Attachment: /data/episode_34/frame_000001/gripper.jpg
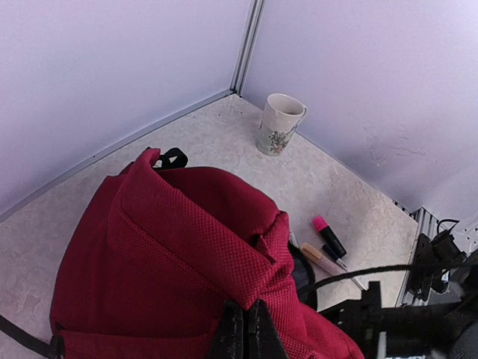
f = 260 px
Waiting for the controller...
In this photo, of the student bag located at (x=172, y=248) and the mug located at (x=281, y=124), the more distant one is the mug.
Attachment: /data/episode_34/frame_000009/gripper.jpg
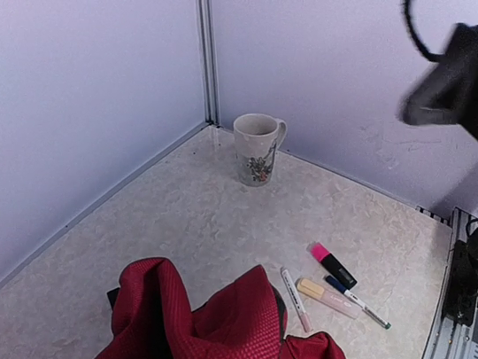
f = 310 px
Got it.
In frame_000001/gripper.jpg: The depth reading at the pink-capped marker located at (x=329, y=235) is 52.8 centimetres.
